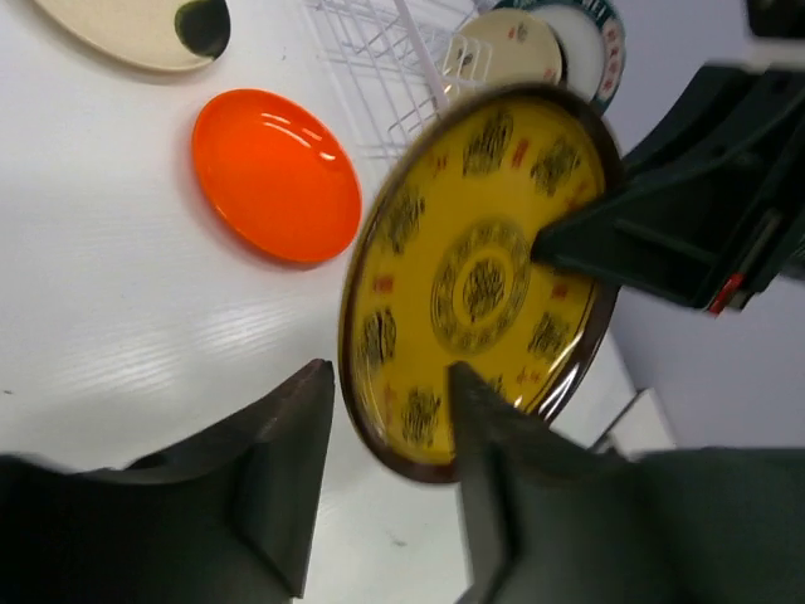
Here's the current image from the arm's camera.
**If we cropped this photo down to only its left half, would the orange-red plate @ column 274, row 173 still be in it?**
yes

**Would taping a card over the left half of the image leave the orange-red plate @ column 274, row 173 mostly uncovered?**
no

